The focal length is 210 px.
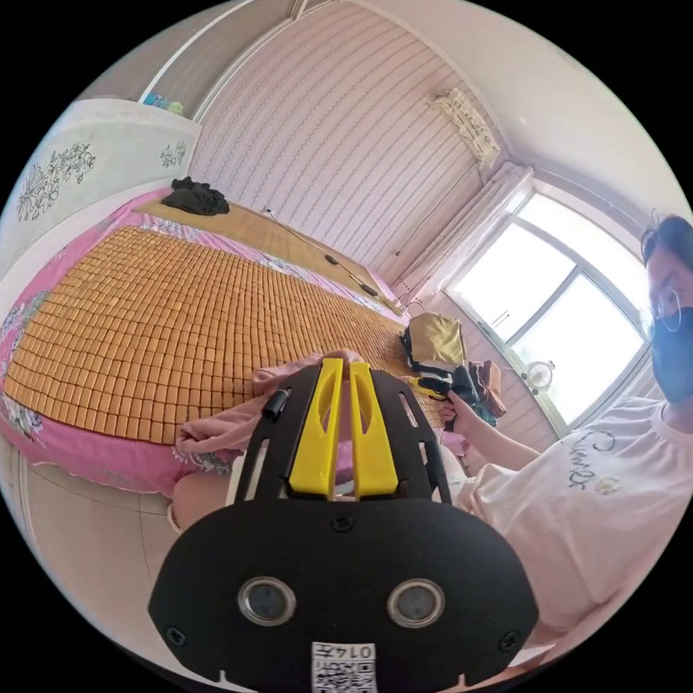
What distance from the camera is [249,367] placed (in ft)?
1.831

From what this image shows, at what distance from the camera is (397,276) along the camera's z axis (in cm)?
293.8

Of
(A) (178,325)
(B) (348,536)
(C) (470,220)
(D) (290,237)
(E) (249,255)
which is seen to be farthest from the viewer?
(C) (470,220)

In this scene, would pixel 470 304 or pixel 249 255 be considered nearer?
pixel 249 255

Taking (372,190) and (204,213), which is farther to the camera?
(372,190)

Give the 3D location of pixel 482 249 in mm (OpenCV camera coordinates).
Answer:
(1837, -1345, 2367)

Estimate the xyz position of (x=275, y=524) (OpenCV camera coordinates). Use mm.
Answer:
(-20, 47, 42)

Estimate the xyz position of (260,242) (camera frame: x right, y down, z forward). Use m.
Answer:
(-0.583, -0.713, 1.285)

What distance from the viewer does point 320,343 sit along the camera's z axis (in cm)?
87.2

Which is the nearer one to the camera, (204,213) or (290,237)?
(204,213)

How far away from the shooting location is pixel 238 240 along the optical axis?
1.103 metres

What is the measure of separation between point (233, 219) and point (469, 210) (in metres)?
2.787

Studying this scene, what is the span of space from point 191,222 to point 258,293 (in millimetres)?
783

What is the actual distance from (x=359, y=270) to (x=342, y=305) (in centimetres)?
115.4

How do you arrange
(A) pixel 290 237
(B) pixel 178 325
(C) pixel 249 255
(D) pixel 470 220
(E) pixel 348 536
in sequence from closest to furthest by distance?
1. (E) pixel 348 536
2. (B) pixel 178 325
3. (C) pixel 249 255
4. (A) pixel 290 237
5. (D) pixel 470 220

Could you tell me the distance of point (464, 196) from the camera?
218.9 cm

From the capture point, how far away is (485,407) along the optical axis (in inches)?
40.88

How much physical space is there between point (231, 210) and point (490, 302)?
2.954 metres

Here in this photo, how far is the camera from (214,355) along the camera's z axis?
51.4cm

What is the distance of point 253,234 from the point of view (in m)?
1.319

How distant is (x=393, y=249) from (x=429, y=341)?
198.8 centimetres

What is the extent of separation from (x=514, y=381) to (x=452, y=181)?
8.292 feet

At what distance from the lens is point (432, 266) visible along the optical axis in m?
2.529
